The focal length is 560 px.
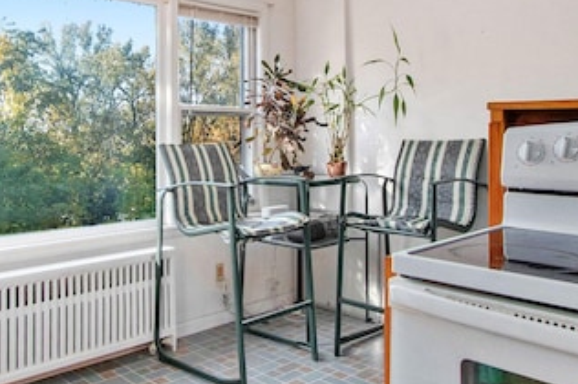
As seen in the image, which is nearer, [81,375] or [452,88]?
[81,375]

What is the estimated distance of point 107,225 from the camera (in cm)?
302

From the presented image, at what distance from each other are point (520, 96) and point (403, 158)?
683 mm

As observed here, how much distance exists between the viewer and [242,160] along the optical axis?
3.80 metres

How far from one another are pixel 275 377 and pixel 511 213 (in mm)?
1627

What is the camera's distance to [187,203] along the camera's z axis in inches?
117

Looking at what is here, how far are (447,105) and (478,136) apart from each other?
9.6 inches

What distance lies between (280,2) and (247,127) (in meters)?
0.90

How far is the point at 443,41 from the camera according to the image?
3.24 m

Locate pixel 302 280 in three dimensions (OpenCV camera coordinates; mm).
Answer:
(74, 596, 3953)

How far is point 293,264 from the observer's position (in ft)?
13.0

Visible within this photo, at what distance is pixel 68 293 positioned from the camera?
259 cm

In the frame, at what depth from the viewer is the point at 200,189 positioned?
3071mm

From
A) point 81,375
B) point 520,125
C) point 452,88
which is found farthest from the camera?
point 452,88

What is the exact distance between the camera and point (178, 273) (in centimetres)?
326

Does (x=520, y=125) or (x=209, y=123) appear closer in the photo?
(x=520, y=125)

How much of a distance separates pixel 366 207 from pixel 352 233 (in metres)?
0.26

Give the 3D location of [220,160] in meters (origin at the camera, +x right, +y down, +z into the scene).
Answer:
(-0.40, -0.19, 3.17)

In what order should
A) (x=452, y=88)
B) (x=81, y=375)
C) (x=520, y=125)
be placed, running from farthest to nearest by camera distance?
(x=452, y=88) → (x=81, y=375) → (x=520, y=125)

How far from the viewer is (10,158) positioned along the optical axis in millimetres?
2606

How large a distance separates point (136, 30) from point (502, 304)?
2.68m

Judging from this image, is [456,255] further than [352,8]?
No

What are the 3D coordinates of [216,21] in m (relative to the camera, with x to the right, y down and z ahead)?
(-0.47, -1.10, 3.49)
